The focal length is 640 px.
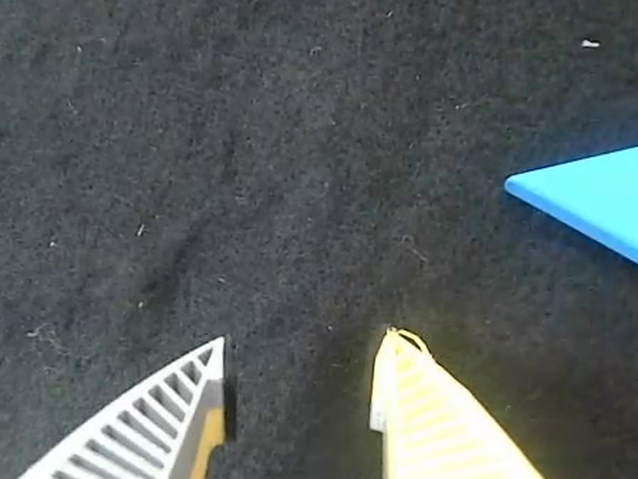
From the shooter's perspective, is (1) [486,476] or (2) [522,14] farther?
(2) [522,14]

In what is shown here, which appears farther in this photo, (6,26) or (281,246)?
(6,26)

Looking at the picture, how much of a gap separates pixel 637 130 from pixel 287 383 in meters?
0.093

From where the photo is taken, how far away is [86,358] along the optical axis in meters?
0.151

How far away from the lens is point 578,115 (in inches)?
5.81

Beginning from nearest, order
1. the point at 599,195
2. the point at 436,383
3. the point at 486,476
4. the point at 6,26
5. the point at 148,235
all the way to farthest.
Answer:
the point at 486,476, the point at 436,383, the point at 599,195, the point at 148,235, the point at 6,26

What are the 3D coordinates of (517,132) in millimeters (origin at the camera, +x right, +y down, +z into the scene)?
(44, -24, 148)

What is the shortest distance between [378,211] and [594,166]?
4.4 centimetres

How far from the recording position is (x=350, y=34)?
0.525 ft

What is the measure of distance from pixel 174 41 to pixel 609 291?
0.390 feet

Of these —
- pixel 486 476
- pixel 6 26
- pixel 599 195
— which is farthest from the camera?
pixel 6 26

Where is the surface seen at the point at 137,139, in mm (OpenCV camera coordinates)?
(-46, -26, 162)

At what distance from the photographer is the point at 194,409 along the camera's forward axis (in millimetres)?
104

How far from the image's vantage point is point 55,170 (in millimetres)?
164

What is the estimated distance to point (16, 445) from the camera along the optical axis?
0.488 ft

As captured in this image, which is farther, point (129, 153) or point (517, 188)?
point (129, 153)

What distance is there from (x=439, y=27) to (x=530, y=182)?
45 mm

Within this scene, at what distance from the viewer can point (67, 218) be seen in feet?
0.525

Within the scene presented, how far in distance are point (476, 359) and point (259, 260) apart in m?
0.052

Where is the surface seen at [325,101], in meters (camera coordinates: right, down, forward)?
(0.001, -0.033, 0.157)

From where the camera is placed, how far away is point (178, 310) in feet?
0.493

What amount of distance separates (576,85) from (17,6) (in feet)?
0.484

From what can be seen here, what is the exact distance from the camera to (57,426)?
0.486 feet
